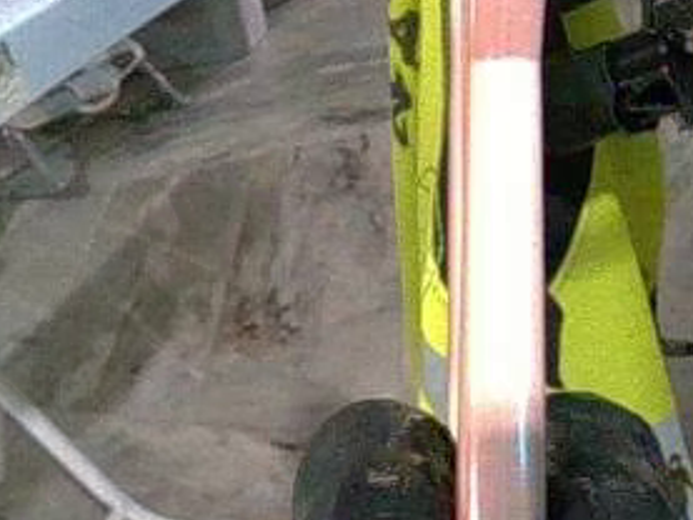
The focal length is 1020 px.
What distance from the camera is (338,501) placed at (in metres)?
0.073

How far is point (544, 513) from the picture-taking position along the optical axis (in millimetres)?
72

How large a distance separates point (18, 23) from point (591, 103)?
0.398 meters

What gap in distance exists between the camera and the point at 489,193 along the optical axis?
8.2 cm

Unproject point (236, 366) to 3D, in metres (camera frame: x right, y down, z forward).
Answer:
(-0.154, 0.151, 1.440)

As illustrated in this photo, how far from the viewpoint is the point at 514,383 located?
7.5 cm

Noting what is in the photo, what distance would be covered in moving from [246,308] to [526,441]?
1.496 m

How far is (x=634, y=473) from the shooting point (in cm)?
7.7

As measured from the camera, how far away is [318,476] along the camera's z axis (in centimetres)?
8.0

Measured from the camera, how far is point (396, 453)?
0.257 ft

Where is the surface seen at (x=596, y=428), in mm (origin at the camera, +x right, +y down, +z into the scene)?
(21, 14, 84)

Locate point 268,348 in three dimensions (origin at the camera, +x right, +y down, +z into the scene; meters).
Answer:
(-0.110, 0.128, 1.460)

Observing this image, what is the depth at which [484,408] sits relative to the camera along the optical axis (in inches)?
2.95

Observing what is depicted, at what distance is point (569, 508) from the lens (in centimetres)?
7.3
